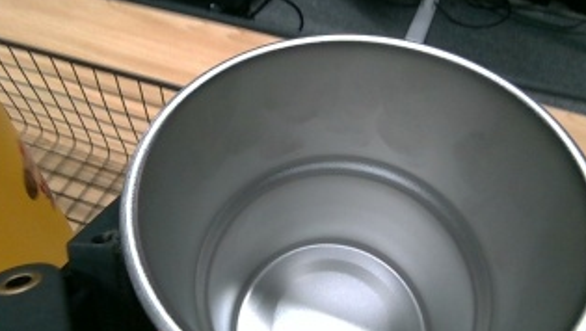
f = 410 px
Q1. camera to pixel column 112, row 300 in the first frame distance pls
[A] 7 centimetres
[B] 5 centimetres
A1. [A]

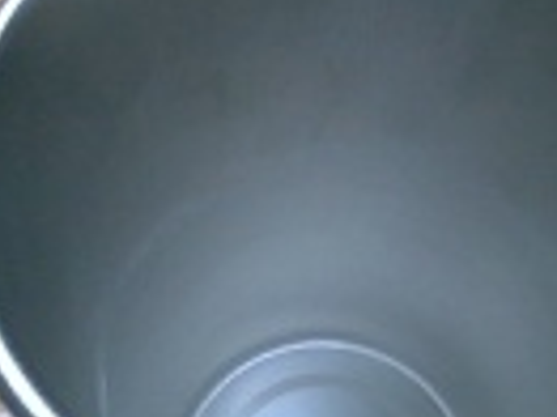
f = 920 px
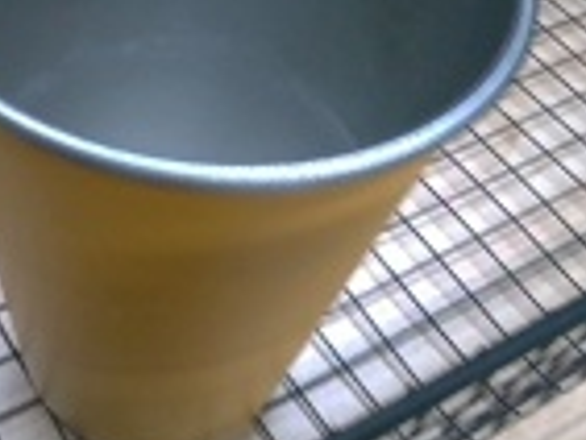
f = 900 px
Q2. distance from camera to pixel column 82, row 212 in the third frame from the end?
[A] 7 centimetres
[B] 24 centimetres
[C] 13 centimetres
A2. [B]

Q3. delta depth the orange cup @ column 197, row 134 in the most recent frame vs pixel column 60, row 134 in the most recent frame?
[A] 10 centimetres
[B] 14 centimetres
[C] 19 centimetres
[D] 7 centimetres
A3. [A]

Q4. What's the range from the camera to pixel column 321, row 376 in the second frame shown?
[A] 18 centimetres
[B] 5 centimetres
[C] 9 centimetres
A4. [A]

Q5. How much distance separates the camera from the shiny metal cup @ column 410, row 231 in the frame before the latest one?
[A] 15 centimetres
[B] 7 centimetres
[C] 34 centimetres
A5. [A]

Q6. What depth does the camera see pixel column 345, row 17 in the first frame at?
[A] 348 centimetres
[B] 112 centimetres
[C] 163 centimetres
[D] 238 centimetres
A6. [C]

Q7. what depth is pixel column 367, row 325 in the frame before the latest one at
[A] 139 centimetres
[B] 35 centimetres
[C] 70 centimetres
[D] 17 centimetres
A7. [D]

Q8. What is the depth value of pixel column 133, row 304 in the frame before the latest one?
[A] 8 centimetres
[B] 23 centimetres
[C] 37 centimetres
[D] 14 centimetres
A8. [D]

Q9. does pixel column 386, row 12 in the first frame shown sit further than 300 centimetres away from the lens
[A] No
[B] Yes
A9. [A]

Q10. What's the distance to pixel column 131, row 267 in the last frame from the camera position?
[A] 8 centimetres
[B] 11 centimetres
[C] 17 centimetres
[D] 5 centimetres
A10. [B]

